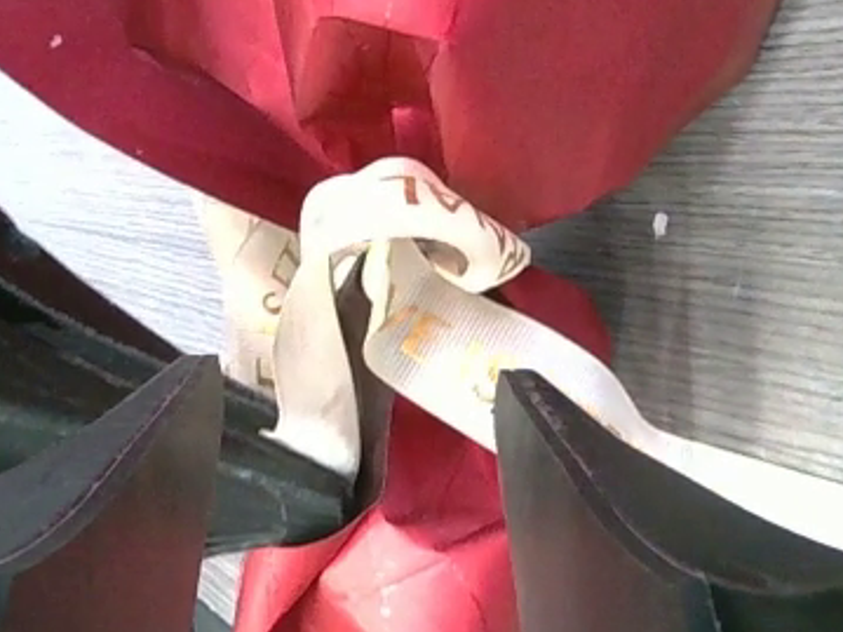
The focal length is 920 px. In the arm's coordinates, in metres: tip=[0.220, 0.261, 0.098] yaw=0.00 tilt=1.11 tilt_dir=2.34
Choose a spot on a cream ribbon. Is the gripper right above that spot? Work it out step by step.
Cream ribbon: pixel (430, 254)
Where the gripper would land: (547, 351)
Error right in the image ~ -0.011 m
Error up in the image ~ 0.019 m
Image right, in the arm's axes = (cos(yaw), sin(yaw)) = (cos(0.00), sin(0.00)) = (1.000, 0.000)
Image up, in the arm's axes = (-sin(yaw), cos(yaw)) = (0.000, 1.000)
Move = error right * image right + error up * image up = -0.011 * (1.000, 0.000) + 0.019 * (0.000, 1.000) = (-0.011, 0.019) m
New position = tip + move = (0.220, 0.261) + (-0.011, 0.019) = (0.209, 0.280) m
Distance to move = sqrt((-0.011)**2 + 0.019**2) = 0.022 m
Lined up (within 0.02 m)? 0.022 >= 0.02, so no
